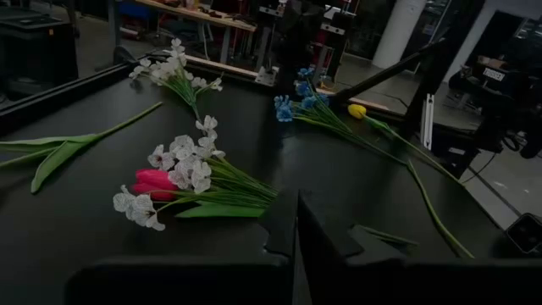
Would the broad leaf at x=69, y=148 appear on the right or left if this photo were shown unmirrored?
left
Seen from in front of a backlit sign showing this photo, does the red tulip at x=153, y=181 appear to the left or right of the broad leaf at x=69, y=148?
right
